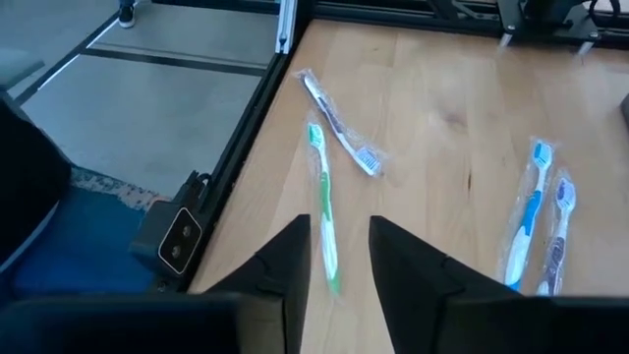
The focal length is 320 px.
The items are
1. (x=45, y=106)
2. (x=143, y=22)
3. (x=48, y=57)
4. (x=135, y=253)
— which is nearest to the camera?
(x=135, y=253)

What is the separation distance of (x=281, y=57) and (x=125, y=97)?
5.196 feet

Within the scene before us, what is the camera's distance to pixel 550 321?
0.037 metres

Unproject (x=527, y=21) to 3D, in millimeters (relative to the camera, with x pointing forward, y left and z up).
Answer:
(460, -312, 224)

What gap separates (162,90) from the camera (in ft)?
5.655

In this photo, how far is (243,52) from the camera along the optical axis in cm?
192.6

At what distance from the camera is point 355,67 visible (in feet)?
1.453

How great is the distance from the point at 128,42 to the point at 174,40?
29.9 cm

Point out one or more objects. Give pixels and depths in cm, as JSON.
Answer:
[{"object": "green toothbrush", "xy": [321, 211], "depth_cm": 30.3}, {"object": "purple toothbrush", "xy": [339, 123], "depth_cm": 37.1}]

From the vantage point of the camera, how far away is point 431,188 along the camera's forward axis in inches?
12.64

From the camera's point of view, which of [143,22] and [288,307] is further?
[143,22]

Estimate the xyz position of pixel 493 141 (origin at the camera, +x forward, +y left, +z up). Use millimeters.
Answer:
(358, -203, 38)

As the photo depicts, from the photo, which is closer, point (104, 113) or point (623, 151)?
point (623, 151)

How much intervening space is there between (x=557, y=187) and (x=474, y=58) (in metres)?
0.223

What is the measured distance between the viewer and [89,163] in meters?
1.428

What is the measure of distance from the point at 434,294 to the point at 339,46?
1.528ft

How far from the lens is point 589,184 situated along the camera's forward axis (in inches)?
12.60

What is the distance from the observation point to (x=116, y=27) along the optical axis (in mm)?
2142
